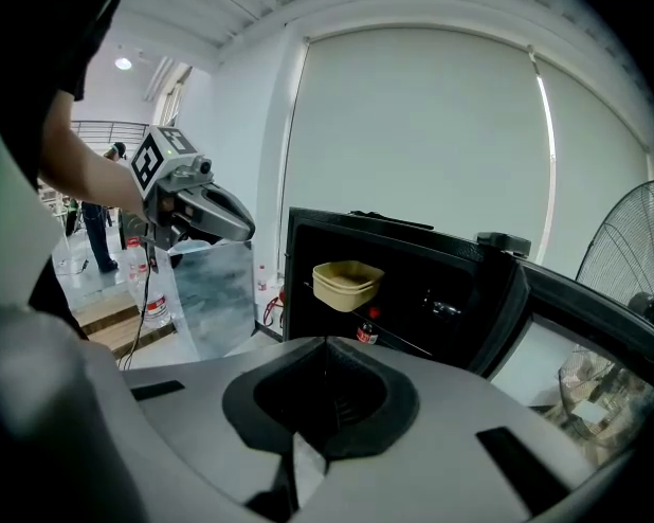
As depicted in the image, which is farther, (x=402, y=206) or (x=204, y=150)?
(x=204, y=150)

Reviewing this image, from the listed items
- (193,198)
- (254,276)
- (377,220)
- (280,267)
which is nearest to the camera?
(193,198)

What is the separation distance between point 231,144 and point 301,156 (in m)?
0.62

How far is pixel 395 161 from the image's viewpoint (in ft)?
2.67

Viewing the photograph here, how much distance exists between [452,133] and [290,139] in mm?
1125

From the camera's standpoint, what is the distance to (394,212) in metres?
0.89

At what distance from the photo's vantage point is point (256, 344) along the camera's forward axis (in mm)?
1151

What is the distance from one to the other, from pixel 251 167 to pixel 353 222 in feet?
3.62

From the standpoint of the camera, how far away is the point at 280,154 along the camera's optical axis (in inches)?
42.36

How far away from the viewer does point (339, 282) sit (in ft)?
1.26

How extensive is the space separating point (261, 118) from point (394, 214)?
1135 millimetres

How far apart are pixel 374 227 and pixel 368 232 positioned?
0.01 m

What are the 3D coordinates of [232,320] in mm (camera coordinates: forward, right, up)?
(1017, -682, -425)

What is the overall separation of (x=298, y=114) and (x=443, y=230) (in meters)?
1.34

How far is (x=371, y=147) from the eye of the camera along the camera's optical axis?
2.770ft

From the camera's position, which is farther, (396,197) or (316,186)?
(316,186)

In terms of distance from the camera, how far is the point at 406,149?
77.1 cm

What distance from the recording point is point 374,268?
1.337 feet

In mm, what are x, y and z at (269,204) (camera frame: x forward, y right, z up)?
(1122, -432, 425)

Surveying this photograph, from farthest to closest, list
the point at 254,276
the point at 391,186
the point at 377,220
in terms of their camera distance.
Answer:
the point at 254,276 > the point at 391,186 > the point at 377,220

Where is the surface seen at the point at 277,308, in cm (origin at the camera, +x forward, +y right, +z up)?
(109.5, -35.3, -33.9)

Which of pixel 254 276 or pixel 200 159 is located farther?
pixel 254 276

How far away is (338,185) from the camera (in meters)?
0.99
